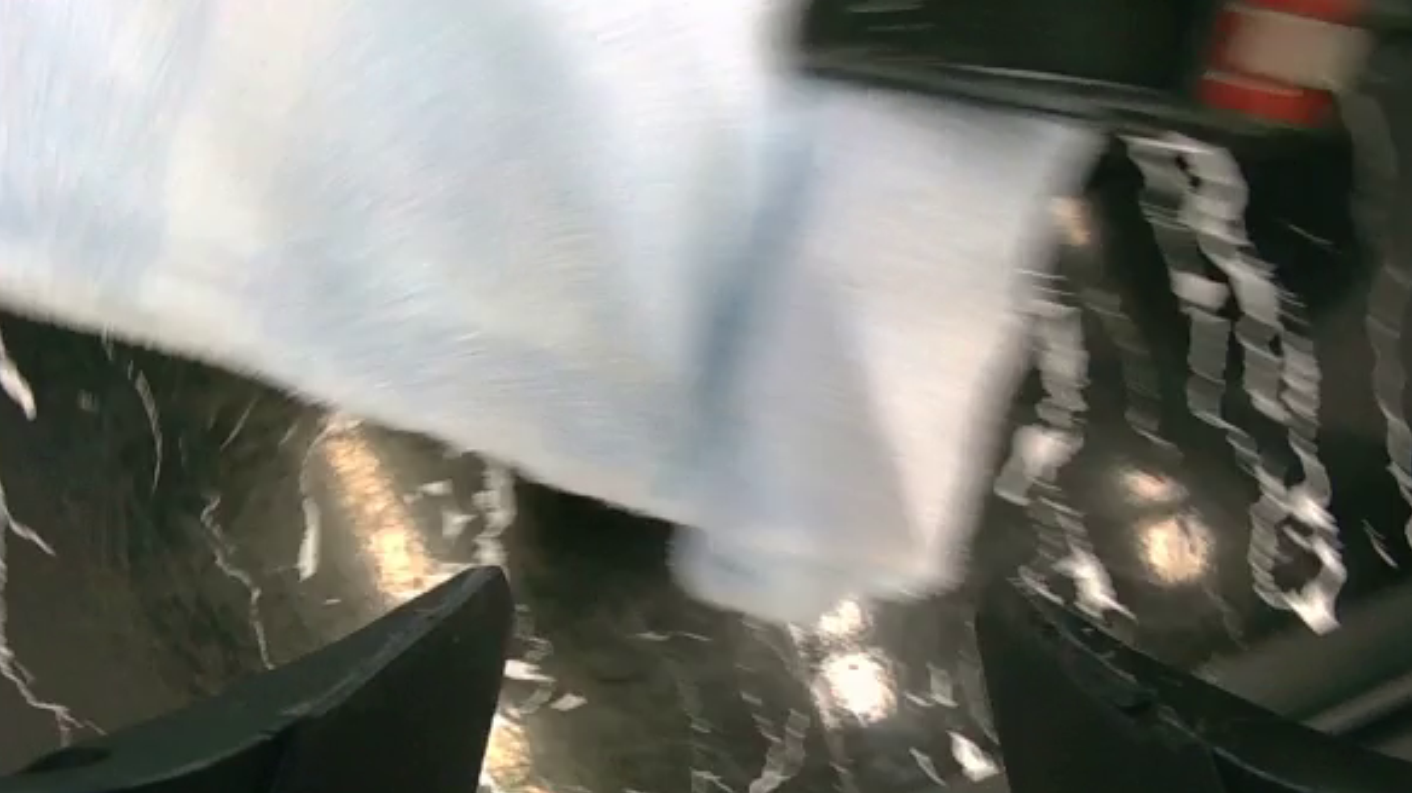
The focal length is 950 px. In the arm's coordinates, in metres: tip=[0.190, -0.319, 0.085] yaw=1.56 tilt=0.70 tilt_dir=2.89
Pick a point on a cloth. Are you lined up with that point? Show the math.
Cloth: pixel (479, 172)
Spot straight below the gripper: (687, 513)
Offset right in the picture ≈ -0.043 m
Offset up in the picture ≈ 0.074 m
Picture right, in the arm's axes = (cos(yaw), sin(yaw)) = (cos(1.56), sin(1.56)) = (0.011, 1.000)
Picture up, in the arm's axes = (-sin(yaw), cos(yaw)) = (-1.000, 0.011)
Move = offset right * picture right + offset up * picture up = -0.043 * (0.011, 1.000) + 0.074 * (-1.000, 0.011) = (-0.074, -0.042) m
New position = tip + move = (0.190, -0.319) + (-0.074, -0.042) = (0.116, -0.361) m
Length of the move = sqrt((-0.074)^2 + (-0.042)^2) = 0.085 m
Lined up (within 0.02 m)? 0.085 >= 0.02, so no
